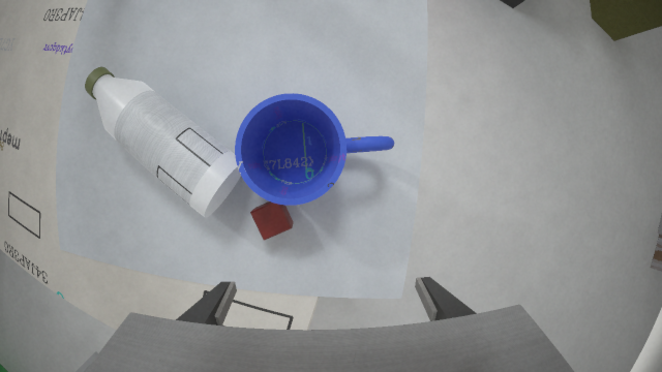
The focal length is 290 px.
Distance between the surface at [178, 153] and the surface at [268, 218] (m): 0.088
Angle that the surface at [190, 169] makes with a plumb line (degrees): 84
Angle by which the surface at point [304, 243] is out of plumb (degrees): 90
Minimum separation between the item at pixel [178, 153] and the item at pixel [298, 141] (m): 0.006
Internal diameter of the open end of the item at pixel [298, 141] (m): 0.064
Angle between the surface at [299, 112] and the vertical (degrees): 6
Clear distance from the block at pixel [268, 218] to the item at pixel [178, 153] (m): 0.027
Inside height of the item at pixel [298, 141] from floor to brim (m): 0.065
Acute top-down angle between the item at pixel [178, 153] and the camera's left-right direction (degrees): 37
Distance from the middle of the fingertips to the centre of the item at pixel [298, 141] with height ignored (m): 0.065
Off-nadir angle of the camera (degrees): 7
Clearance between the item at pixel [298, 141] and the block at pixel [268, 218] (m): 0.007
